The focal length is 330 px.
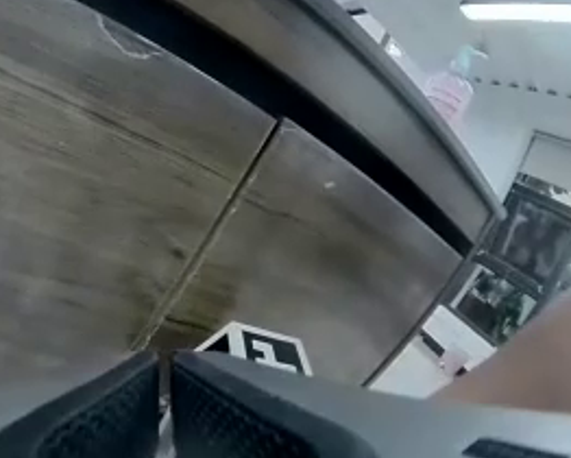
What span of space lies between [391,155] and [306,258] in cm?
12.4

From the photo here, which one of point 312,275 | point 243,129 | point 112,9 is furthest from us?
point 312,275

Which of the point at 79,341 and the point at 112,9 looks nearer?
the point at 112,9

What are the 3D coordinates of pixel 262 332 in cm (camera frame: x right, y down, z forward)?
(-1.5, 8.2, 26.2)

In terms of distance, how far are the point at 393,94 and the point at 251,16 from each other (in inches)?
5.86

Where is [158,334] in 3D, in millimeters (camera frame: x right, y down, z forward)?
(-111, 101, 284)

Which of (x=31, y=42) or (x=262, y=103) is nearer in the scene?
(x=31, y=42)

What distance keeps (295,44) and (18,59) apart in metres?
0.190

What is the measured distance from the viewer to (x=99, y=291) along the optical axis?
0.233m

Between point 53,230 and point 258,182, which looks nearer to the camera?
point 53,230

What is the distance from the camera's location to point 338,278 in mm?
364

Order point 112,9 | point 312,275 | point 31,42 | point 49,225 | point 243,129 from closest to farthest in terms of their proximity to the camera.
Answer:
point 31,42 → point 112,9 → point 49,225 → point 243,129 → point 312,275

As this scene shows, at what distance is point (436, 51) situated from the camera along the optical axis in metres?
3.797

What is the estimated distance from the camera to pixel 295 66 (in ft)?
0.758

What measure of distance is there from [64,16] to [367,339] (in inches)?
18.69

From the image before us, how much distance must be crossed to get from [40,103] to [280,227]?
0.704 ft

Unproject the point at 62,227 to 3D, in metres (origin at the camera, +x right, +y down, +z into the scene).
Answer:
(-0.154, 0.002, 0.194)

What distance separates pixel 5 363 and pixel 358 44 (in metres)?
0.411

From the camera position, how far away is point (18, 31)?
0.127 meters

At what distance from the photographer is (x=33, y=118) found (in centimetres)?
15.4

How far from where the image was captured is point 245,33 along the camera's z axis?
201 mm

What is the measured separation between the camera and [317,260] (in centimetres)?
33.6

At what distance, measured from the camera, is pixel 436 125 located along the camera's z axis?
12.90 inches
